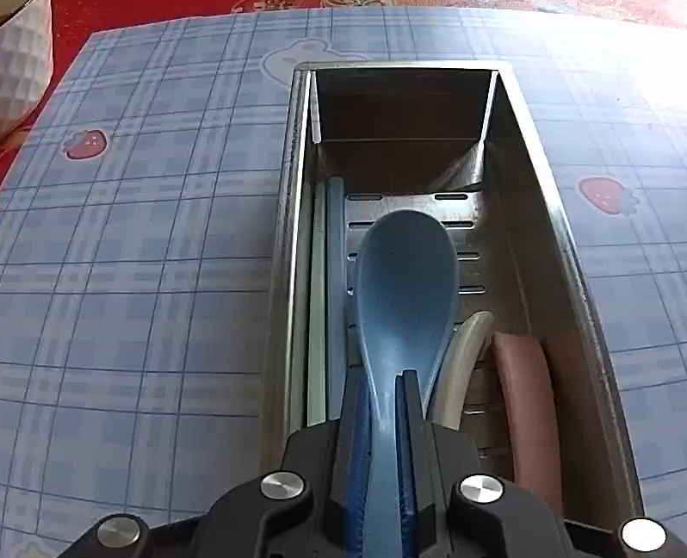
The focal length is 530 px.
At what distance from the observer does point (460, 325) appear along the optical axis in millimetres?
188

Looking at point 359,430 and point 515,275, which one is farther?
point 515,275

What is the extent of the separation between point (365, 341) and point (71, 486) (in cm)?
11.6

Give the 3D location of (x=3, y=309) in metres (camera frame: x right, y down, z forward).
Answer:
(-0.151, 0.016, 0.200)

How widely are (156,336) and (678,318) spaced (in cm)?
20.7

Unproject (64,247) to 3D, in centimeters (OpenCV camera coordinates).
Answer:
(-12.8, -1.3, 21.9)

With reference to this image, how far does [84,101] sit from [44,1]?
0.227 feet

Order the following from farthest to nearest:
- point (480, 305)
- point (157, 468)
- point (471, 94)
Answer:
1. point (471, 94)
2. point (480, 305)
3. point (157, 468)

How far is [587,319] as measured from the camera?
0.469 feet

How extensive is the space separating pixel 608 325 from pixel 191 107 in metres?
0.233

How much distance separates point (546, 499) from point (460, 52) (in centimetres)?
25.7

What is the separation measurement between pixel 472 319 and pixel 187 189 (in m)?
0.142

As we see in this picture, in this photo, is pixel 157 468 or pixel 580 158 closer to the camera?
pixel 157 468

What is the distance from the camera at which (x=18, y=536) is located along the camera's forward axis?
0.478 ft

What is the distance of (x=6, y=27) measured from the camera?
21.8 centimetres

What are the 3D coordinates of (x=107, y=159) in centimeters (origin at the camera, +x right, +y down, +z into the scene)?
(-12.3, -6.0, 25.1)

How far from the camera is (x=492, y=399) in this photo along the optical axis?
0.554 feet

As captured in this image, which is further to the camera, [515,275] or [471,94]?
[471,94]

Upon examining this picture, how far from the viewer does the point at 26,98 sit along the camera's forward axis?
0.871 feet

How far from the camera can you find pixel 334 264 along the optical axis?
0.198 m

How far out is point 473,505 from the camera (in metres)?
0.074

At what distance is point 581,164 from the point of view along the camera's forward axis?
0.775 feet

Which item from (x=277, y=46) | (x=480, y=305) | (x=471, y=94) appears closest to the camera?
(x=480, y=305)
